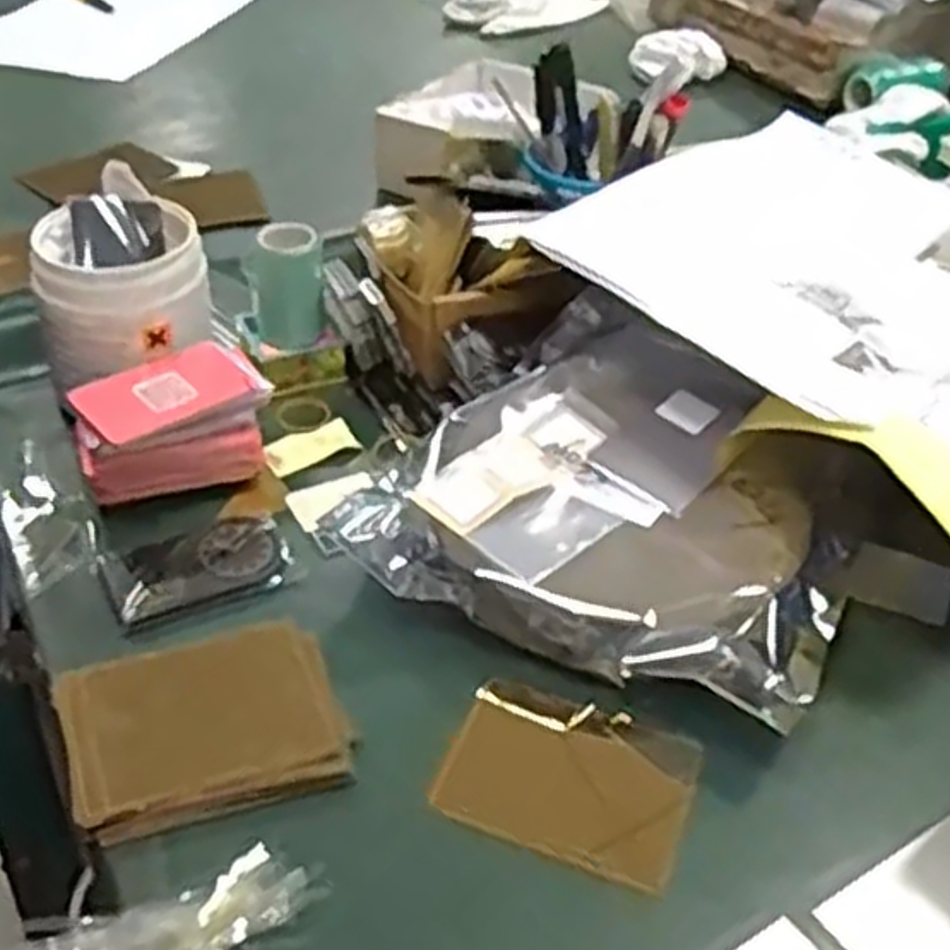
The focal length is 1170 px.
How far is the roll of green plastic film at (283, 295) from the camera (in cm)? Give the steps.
Endpoints: (282, 221), (286, 351)
Actual size ≈ 7.7 cm
Size in pixels = √((286 - 282)² + (351 - 221)²) = 130 px
Distance from the camera = focal length × actual size / size in pixels = 1170 × 7.7 / 130 = 69.3 cm
